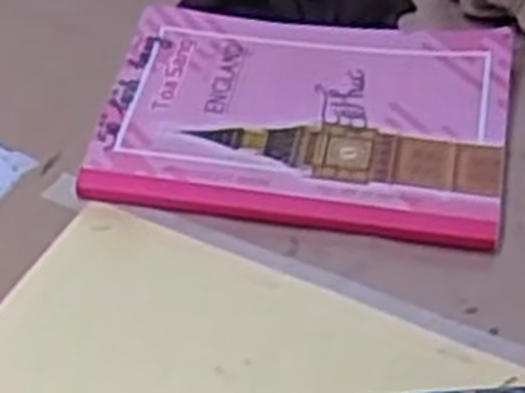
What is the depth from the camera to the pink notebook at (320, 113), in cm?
70.0
